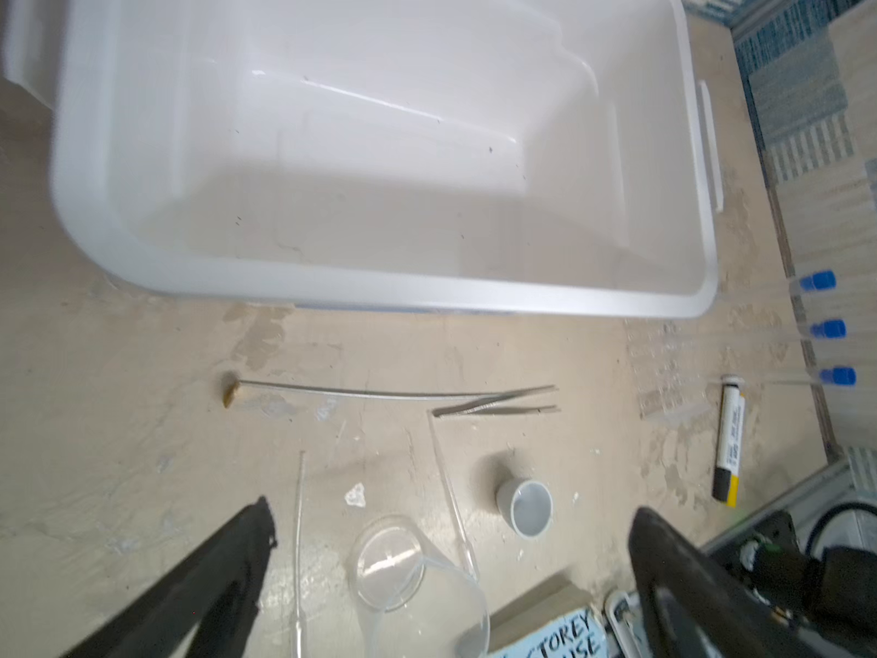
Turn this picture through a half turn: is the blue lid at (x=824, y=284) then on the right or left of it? left
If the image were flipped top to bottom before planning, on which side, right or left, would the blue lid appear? right
